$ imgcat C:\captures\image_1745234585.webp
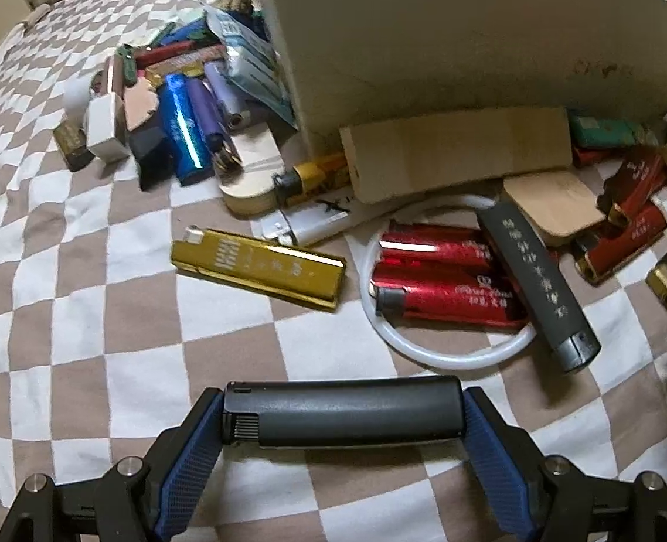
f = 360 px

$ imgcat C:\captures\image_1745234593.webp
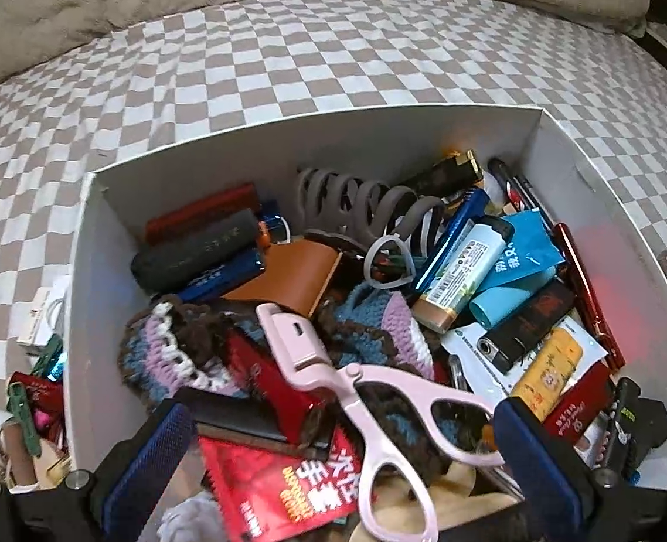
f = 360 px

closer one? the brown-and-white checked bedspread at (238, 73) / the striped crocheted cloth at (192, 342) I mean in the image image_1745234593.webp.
the striped crocheted cloth

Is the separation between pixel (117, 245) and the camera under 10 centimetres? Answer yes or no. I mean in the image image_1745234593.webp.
no

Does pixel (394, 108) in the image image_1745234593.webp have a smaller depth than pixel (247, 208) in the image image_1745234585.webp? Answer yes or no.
no

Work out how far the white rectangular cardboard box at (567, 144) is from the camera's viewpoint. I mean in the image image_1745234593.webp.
~20.4 centimetres

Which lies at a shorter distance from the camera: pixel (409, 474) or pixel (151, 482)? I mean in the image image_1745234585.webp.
pixel (151, 482)

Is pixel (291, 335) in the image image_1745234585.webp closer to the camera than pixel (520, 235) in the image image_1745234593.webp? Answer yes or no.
yes

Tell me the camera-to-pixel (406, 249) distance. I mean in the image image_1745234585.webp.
~14.5 centimetres

